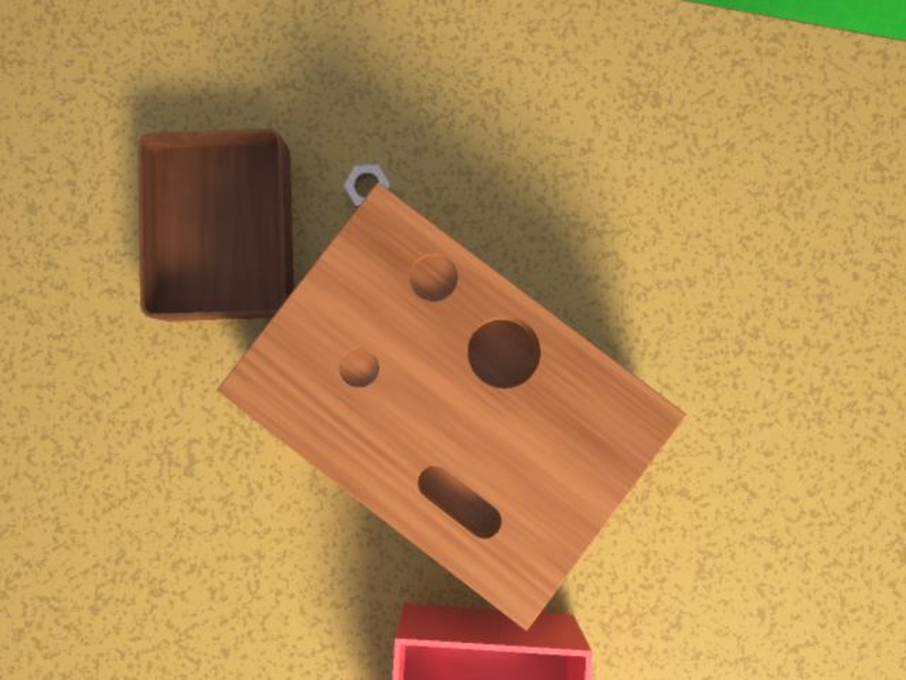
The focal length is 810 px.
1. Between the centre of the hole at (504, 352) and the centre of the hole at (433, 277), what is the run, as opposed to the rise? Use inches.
about 1.6 in
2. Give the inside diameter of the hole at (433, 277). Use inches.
about 0.8 in
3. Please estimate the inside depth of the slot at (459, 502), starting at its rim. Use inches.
about 0.5 in
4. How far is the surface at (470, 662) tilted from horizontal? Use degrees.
about 0°
